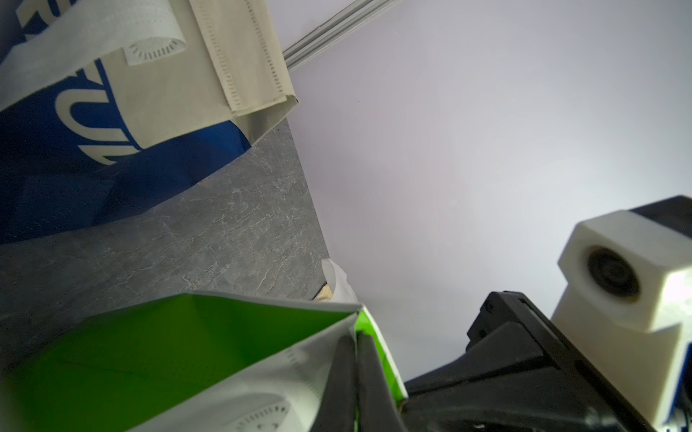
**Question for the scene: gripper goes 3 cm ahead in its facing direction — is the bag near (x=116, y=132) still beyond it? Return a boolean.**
true

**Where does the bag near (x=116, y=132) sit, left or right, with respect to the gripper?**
For the bag near (x=116, y=132), it's left.

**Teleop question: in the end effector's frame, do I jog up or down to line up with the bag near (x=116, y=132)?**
It's up in the gripper's frame.

